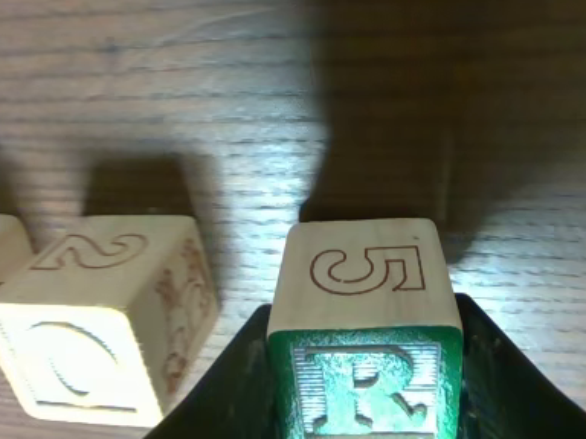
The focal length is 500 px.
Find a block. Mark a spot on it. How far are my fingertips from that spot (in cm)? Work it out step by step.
Where the fingertips would meet: at (352, 344), depth ≈ 9.5 cm
Block: at (363, 326), depth ≈ 7.7 cm
Ahead = object depth − fingertip depth = 7.7 − 9.5 = -1.8 cm
Right of the fingertips ≈ 0.2 cm
Down from the fingertips ≈ -0.9 cm
Total distance = √(ahead² + right² + down²) = √((-1.8)² + 0.2² + (-0.9)²) = 2.0 cm
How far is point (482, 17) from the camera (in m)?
0.083
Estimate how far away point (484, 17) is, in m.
0.083
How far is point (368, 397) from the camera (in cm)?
8.1
